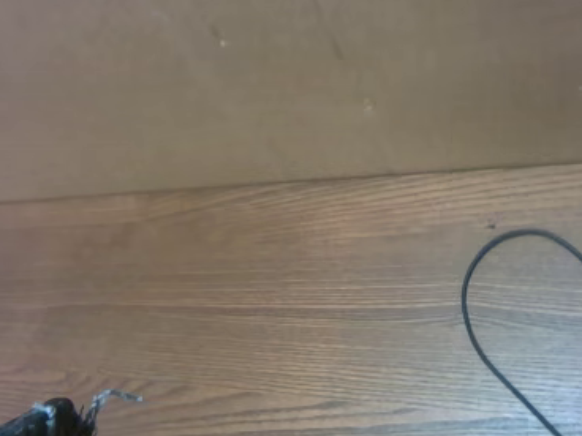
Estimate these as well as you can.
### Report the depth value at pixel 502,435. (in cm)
Around 41.9 centimeters

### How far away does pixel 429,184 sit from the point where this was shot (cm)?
Around 56.3 centimeters

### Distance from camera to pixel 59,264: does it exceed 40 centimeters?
Yes

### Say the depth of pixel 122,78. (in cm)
Around 53.5 centimeters

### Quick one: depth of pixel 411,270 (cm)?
Around 52.6 centimeters

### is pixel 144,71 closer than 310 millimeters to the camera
No

